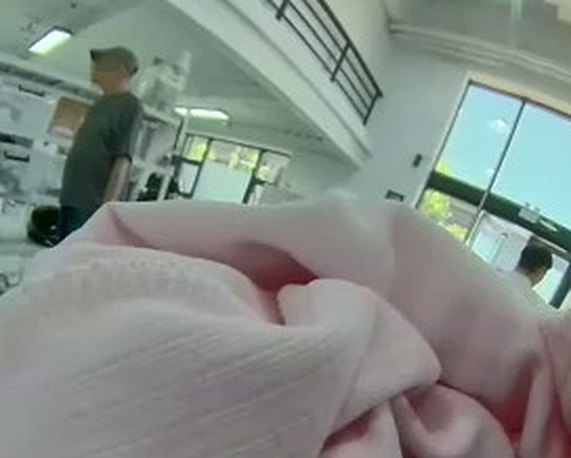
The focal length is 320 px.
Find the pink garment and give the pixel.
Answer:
[242,427]

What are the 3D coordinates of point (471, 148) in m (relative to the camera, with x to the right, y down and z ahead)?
(2.896, -1.424, 4.872)

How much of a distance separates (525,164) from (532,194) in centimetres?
47.5

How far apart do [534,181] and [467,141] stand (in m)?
1.200

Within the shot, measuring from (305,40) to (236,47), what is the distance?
1.305 meters

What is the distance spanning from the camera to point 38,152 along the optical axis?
1.968 meters

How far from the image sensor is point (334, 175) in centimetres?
571.1

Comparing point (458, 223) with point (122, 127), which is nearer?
point (122, 127)

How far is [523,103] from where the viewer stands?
461.8 cm

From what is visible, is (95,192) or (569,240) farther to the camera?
(569,240)

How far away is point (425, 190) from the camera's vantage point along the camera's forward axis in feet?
16.456

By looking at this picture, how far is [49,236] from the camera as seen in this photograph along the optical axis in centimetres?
226.8

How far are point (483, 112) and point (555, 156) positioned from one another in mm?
1302

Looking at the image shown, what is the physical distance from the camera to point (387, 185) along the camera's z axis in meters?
5.207

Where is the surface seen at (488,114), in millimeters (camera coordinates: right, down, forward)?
(3196, -2027, 4861)

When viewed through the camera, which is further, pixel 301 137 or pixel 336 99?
pixel 301 137

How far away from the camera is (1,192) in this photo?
182.6 centimetres

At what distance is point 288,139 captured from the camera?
6478 mm
